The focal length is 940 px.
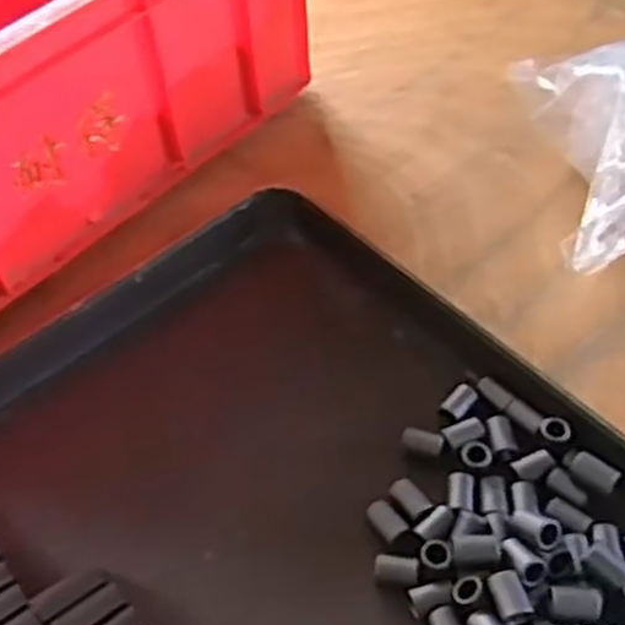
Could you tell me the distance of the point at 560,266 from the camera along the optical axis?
53.2 centimetres

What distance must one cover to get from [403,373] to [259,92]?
23.0 centimetres

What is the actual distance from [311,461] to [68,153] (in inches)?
8.79

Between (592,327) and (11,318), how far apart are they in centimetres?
32.5

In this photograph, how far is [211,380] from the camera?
1.677 ft

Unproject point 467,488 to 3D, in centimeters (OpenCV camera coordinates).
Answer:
(7.3, 8.3, 43.8)

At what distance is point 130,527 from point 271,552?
6.9 centimetres

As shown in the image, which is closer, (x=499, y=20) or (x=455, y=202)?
(x=455, y=202)

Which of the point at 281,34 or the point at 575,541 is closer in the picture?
the point at 575,541

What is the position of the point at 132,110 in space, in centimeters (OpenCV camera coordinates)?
(-10.5, -11.7, 55.2)

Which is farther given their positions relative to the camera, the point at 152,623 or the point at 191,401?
the point at 191,401

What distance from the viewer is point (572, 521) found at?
0.425 meters

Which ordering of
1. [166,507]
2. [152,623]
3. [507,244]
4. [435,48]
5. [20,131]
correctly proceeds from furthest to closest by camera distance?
[435,48] > [507,244] > [20,131] > [166,507] > [152,623]

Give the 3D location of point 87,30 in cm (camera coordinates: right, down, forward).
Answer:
(-11.8, -14.8, 50.0)

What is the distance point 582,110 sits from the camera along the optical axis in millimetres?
538

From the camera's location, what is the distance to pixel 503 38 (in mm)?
673

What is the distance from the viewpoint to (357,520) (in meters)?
0.437

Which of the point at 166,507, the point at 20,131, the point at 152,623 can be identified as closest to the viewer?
the point at 152,623

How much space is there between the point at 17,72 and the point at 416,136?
10.22 inches

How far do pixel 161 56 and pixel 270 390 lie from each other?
203 mm

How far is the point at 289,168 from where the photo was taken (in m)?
0.600

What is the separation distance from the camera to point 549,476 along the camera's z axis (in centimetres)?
44.3

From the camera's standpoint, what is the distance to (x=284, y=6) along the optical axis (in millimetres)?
601
